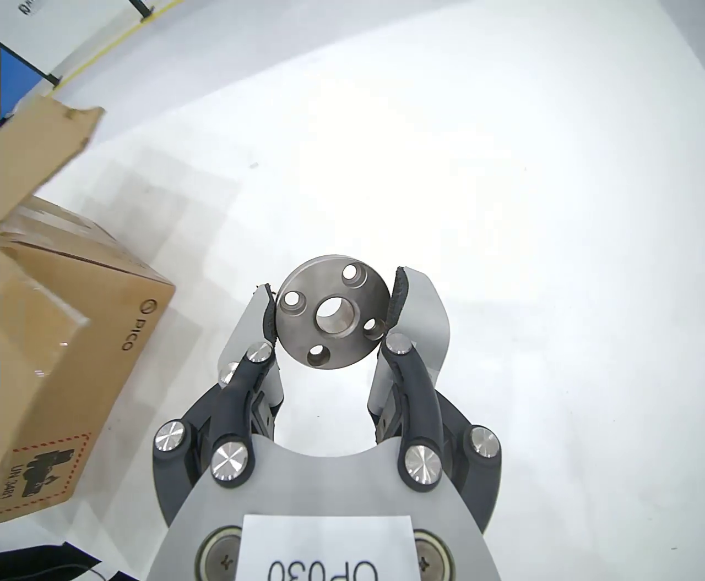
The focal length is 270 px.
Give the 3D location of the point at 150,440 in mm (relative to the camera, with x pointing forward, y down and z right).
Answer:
(274, 162, -193)

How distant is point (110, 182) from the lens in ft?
1.316

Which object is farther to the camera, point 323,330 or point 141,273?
point 141,273

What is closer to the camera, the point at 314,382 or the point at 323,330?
the point at 323,330

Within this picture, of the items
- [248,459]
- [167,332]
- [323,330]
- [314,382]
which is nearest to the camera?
[248,459]

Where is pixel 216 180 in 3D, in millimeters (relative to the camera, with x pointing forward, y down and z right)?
(324, -128, -145)

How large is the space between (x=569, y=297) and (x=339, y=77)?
0.317m

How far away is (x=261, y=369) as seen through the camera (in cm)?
8.1

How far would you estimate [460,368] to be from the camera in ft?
0.636

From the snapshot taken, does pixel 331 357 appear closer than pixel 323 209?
Yes

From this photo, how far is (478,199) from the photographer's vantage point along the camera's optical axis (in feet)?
0.703

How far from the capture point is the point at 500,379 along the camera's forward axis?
0.184 m

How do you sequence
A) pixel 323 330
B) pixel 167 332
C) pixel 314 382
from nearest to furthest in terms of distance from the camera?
1. pixel 323 330
2. pixel 314 382
3. pixel 167 332

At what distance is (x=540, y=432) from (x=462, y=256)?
0.135m

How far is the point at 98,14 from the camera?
1919mm

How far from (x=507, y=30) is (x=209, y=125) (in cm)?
36.1

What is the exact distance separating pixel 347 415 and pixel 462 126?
0.272 meters

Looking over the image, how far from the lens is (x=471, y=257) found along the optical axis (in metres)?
0.207

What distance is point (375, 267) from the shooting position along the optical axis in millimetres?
233

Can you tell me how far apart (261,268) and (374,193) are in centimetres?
13.5

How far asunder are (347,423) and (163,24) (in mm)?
2966

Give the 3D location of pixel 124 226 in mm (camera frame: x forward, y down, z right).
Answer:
(366, -81, -293)

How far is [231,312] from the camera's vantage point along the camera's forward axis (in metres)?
0.275
